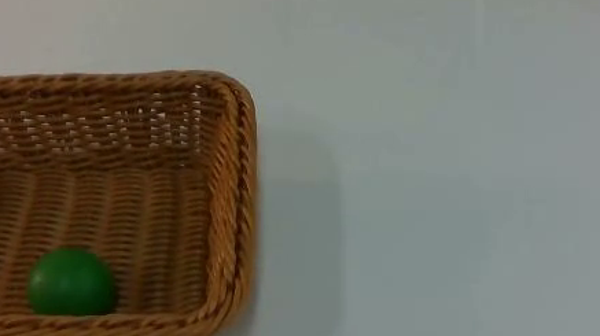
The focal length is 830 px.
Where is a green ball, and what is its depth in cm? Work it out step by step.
Location: (70, 280)
Opposite edges: (29, 281), (113, 281)
Span in pixels = 113 - 29 = 84 px
Physical span: about 4.1 cm
Depth = focal length * physical span / span in pixels = 830 * 4.1 / 84 = 40.5 cm
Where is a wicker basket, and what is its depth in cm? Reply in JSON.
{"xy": [131, 169], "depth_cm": 53.2}
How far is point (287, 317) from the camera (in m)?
0.472
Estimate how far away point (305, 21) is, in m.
0.653
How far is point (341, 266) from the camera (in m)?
0.494
